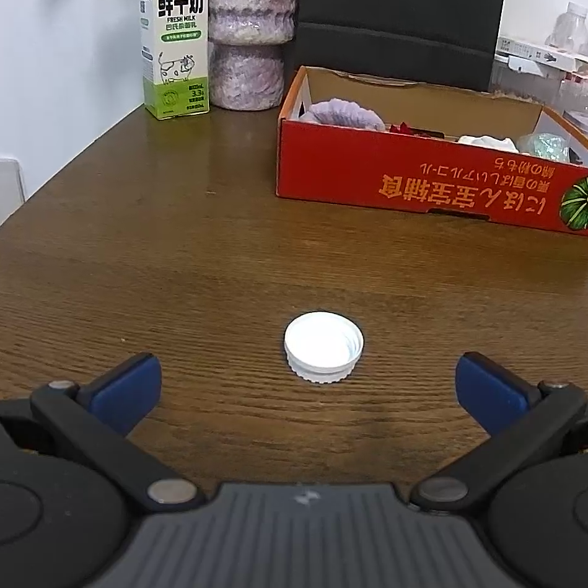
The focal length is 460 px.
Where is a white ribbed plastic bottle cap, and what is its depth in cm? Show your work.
Pixel: (324, 347)
Opposite edges: (283, 347), (364, 347)
Span in the image = 364 - 283 = 81 px
Actual span ≈ 4.1 cm
Depth = focal length * actual span / span in the image = 460 * 4.1 / 81 = 23.3 cm
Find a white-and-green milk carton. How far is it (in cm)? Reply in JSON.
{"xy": [176, 31], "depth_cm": 49.7}
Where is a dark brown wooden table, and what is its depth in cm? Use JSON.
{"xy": [126, 263], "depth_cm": 30.0}
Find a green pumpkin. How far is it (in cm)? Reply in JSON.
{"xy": [587, 203], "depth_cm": 36.7}
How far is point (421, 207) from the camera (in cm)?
38.6
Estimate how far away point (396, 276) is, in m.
0.312
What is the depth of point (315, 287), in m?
0.297
